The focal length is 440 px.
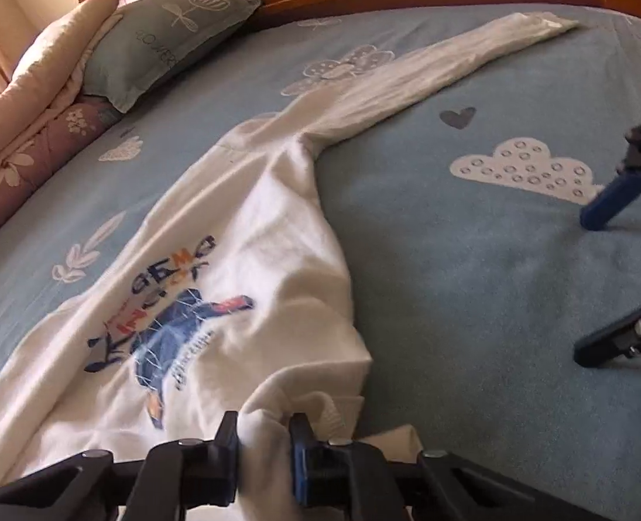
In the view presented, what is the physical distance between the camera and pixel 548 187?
285mm

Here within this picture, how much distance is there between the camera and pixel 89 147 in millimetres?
806

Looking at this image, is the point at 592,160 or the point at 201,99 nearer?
the point at 592,160

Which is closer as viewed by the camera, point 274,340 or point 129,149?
point 274,340

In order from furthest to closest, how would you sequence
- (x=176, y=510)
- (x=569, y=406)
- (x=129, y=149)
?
(x=129, y=149) > (x=569, y=406) > (x=176, y=510)

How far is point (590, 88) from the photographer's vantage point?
35.6cm

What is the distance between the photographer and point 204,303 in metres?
0.269

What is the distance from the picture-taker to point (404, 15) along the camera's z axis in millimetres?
692

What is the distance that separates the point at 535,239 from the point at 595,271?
0.045m

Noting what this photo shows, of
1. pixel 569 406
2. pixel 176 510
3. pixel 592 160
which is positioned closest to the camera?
pixel 176 510

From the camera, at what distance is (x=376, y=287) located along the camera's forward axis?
26.6cm

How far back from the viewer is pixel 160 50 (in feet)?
2.634

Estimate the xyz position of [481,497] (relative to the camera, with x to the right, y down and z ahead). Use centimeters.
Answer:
(3.5, 4.8, 7.7)

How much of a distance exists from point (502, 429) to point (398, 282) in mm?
111

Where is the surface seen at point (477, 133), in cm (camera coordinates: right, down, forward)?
(13.9, -11.4, 35.6)

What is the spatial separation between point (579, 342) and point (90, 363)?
1.079ft

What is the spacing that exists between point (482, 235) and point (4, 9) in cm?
271.6

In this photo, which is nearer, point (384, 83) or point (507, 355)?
point (507, 355)

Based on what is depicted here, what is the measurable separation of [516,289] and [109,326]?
29.1 cm

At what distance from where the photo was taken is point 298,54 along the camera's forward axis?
0.705 metres

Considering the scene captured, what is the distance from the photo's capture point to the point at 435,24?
1.960ft

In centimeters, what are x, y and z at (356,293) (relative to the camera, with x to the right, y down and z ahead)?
(2.2, 2.0, 26.7)

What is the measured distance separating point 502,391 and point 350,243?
14.9cm
